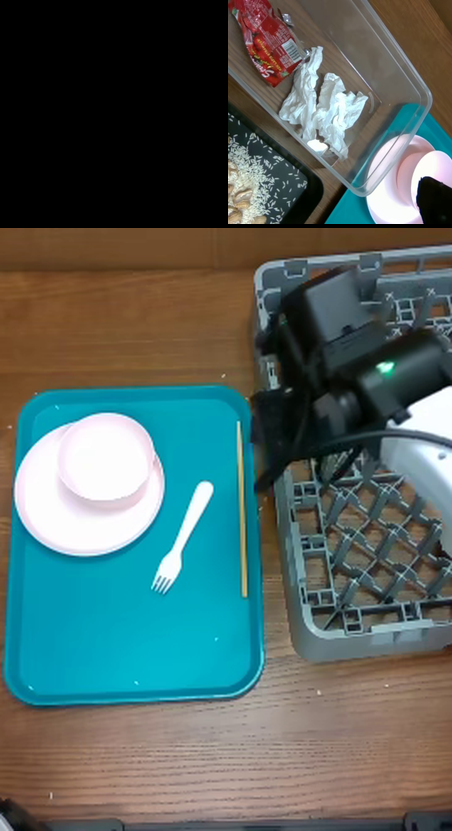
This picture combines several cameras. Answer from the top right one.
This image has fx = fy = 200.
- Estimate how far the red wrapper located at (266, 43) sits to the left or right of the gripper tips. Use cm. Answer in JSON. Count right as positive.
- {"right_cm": -8}
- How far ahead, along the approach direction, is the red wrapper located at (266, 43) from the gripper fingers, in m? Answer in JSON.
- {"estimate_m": 0.22}
